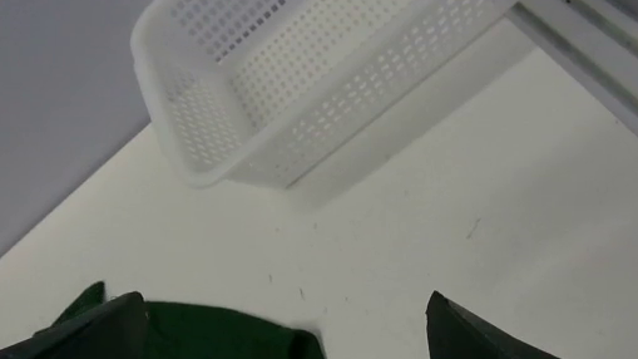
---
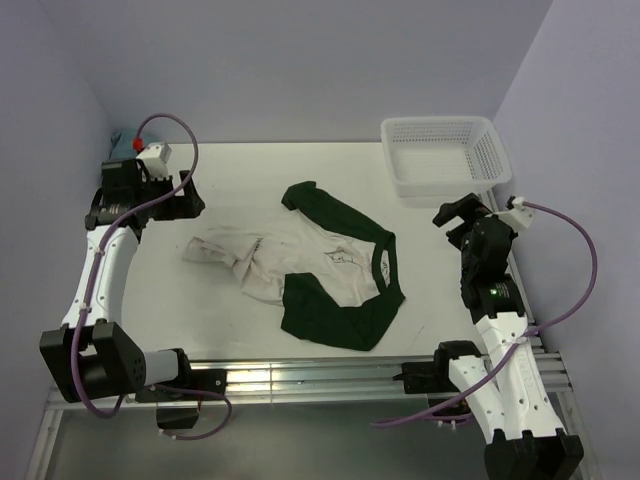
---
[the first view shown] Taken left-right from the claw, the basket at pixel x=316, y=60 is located 1.8 cm right.
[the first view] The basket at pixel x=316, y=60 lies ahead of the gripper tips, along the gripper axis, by 39.2 cm.
